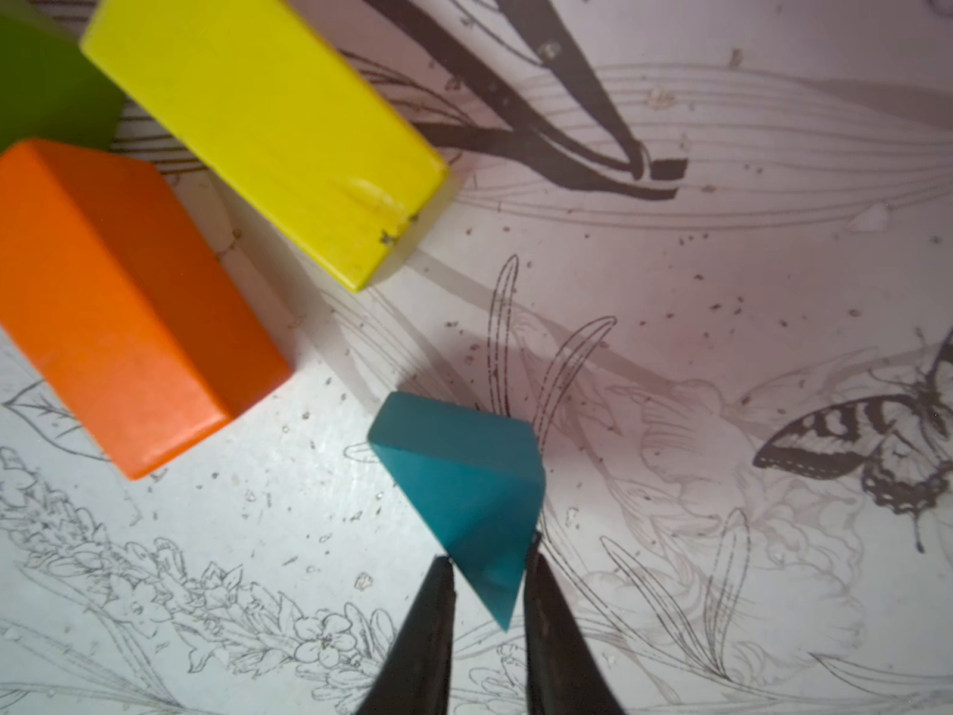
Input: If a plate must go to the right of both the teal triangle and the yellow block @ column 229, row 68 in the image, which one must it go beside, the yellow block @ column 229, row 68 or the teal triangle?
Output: The teal triangle.
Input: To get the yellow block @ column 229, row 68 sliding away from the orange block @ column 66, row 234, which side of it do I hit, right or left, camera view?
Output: Left.
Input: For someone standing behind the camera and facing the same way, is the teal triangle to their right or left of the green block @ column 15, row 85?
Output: Right.
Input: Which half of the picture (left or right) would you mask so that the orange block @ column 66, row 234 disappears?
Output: Left.
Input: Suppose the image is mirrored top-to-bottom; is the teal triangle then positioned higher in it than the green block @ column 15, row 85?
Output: Yes.
